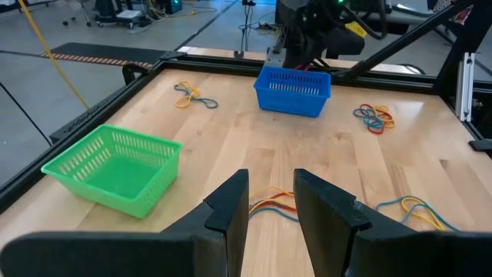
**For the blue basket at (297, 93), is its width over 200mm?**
no

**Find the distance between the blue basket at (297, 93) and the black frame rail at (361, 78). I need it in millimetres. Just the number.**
253

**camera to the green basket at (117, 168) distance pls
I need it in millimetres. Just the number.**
400

